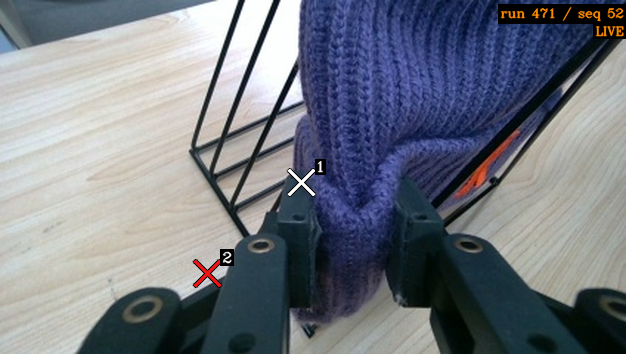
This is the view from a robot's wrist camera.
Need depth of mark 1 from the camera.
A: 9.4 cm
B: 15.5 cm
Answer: A: 9.4 cm
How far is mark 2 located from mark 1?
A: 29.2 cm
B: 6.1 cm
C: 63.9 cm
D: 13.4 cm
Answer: D: 13.4 cm
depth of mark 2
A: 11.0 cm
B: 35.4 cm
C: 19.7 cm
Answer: C: 19.7 cm
